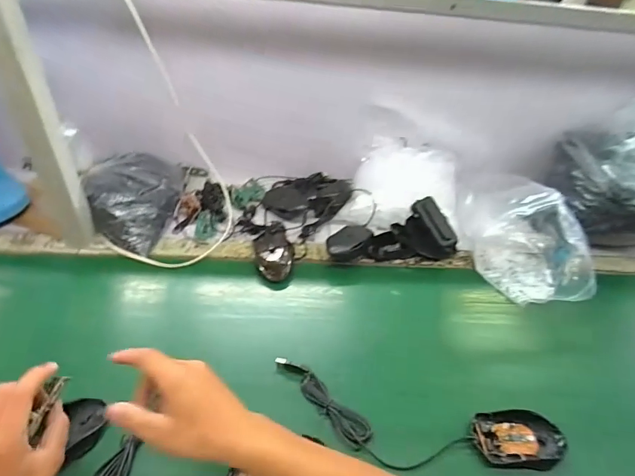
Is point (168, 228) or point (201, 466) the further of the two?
point (168, 228)

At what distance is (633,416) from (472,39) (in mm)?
991

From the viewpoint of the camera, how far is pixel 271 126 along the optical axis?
117.3cm

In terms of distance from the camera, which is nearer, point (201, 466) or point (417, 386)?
point (201, 466)

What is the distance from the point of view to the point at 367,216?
30.56 inches

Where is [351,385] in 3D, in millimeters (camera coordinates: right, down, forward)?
(61, 260, 691)

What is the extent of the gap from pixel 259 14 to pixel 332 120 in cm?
36.8

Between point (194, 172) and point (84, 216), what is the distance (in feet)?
0.91

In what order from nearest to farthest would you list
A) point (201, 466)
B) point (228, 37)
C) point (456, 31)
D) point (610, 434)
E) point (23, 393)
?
point (23, 393) < point (201, 466) < point (610, 434) < point (228, 37) < point (456, 31)

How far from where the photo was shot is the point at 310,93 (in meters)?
1.17

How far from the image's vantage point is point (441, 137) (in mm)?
1303

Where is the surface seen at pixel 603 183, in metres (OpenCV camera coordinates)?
(0.547, -0.104, 0.749)

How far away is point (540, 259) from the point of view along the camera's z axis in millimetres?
753

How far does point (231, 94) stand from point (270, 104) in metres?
0.12

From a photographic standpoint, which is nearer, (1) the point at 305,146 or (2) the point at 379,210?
(2) the point at 379,210

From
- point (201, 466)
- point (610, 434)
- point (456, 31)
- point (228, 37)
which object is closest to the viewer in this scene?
point (201, 466)

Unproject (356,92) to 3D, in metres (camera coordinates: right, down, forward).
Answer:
(0.123, -0.457, 1.229)

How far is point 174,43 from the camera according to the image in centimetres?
86.4

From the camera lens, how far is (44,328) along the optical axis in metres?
0.80

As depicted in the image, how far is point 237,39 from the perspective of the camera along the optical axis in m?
1.04

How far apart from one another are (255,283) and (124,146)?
1.437ft

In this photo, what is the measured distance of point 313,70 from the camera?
1.15 meters

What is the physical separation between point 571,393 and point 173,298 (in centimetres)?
70.6
